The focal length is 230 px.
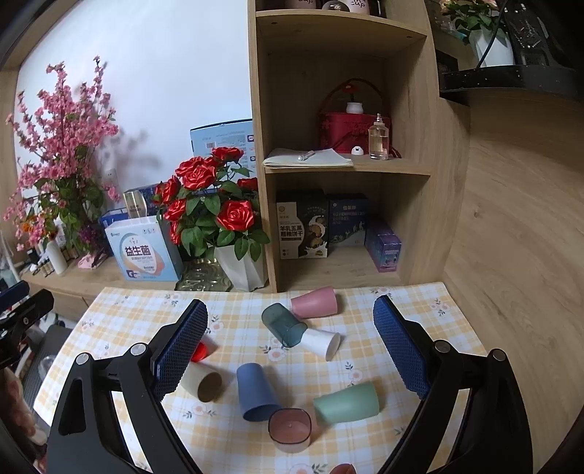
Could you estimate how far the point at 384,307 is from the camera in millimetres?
100

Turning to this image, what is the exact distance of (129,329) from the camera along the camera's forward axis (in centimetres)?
49.6

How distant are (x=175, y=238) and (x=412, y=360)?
0.59 m

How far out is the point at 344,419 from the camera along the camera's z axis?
0.910 feet

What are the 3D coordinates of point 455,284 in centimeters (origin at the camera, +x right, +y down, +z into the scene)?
(50.1, 12.4, 53.2)

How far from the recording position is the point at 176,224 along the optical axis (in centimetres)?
53.2

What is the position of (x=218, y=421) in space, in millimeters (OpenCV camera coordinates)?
(-130, 332, 306)

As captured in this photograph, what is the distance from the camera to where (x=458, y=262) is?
1.704 ft

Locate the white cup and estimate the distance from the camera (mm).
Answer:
[321,342], 415 mm

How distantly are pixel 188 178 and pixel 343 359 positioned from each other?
50.4 cm

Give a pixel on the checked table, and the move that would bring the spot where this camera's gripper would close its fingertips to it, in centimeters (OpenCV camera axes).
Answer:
(420,302), offset (37.5, 13.5, 41.9)

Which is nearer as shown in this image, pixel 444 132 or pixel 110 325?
pixel 444 132

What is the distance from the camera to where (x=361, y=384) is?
314 millimetres

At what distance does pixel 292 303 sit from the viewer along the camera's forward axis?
530 mm

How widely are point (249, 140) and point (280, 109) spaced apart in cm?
16.1

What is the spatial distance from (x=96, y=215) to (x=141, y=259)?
503mm

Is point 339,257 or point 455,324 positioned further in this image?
point 339,257

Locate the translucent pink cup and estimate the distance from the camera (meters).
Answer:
(290,429), 0.243 meters

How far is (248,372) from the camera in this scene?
35.8 centimetres

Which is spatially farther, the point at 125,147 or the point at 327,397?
the point at 125,147
